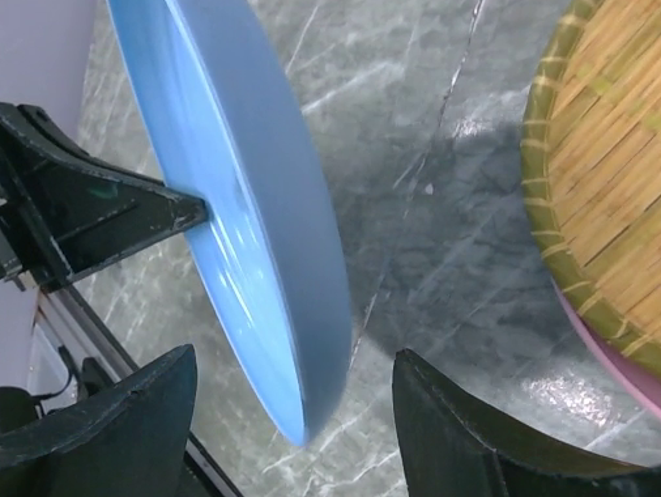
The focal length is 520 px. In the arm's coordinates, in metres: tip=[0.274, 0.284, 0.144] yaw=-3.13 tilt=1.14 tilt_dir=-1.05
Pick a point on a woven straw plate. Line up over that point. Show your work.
Woven straw plate: at (619, 130)
Going straight down, the gripper lands at: (506, 344)
Gap right in the image ≈ 0.057 m
Gap up in the image ≈ 0.078 m
Image right, in the arm's axes = (cos(yaw), sin(yaw)) = (cos(-3.13), sin(-3.13)) = (-1.000, -0.012)
Image up, in the arm's axes = (-sin(yaw), cos(yaw)) = (0.012, -1.000)
Move = gap right × image right + gap up × image up = 0.057 × (-1.000, -0.012) + 0.078 × (0.012, -1.000) = (-0.056, -0.079) m
Target = tip + move = (0.274, 0.284) + (-0.056, -0.079) = (0.218, 0.205) m
Distance to move = √((-0.056)² + (-0.079)²) = 0.097 m
Lined up before moving (within 0.02 m)? 0.097 ≥ 0.02, so no
